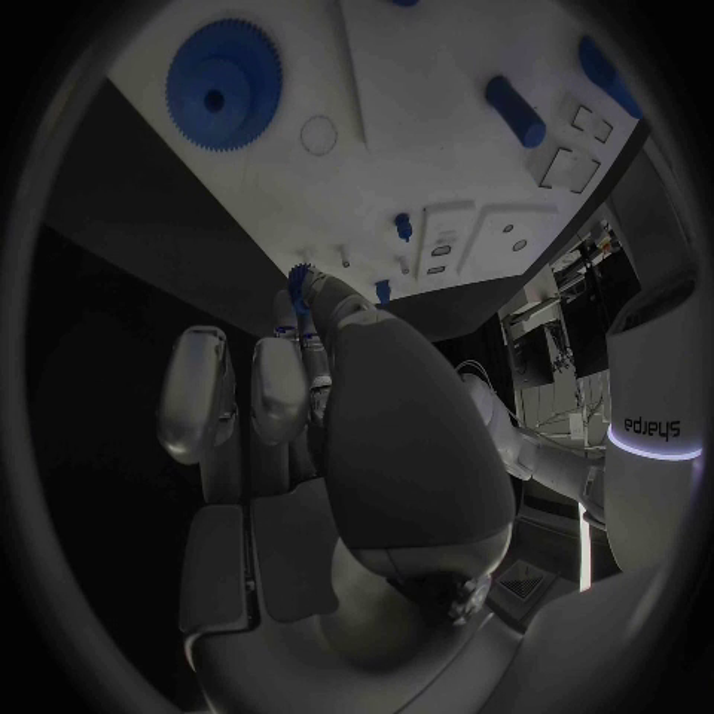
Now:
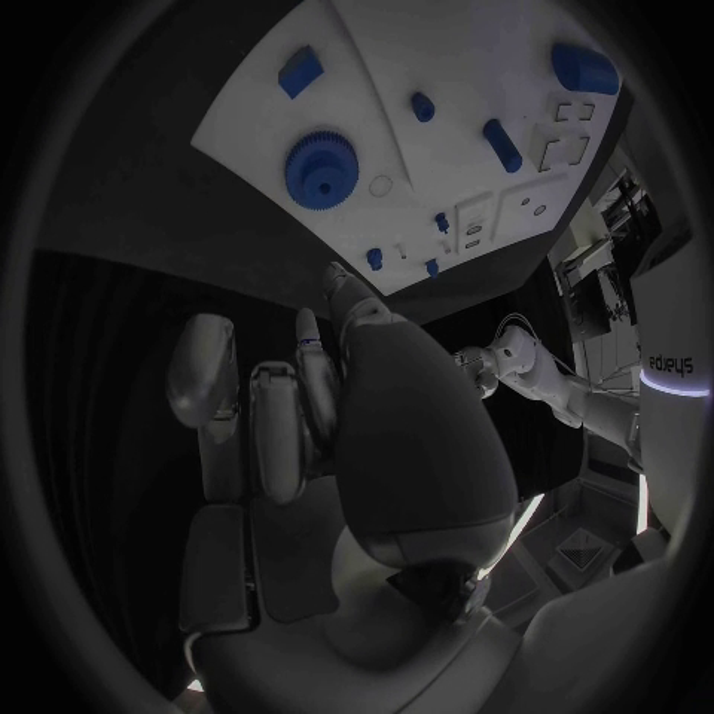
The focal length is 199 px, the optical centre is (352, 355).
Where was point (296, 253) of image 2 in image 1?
[197, 228]
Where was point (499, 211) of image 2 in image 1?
[476, 232]
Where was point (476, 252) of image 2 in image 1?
[438, 282]
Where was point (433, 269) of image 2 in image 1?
[384, 294]
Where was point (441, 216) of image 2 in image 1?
[403, 217]
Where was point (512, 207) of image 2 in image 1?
[491, 232]
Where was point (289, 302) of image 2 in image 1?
[197, 301]
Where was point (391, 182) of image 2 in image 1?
[337, 134]
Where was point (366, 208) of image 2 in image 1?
[295, 172]
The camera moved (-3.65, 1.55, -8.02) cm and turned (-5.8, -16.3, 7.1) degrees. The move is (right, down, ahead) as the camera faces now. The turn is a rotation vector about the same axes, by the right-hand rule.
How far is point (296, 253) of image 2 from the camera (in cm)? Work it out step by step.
Match in image 1: (197, 228)
Lens distortion: too large to triangulate
Estimated depth ≈ 23.7 cm
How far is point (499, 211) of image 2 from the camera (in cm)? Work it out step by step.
Match in image 1: (476, 232)
Lens distortion: too large to triangulate
Estimated depth ≈ 20.3 cm
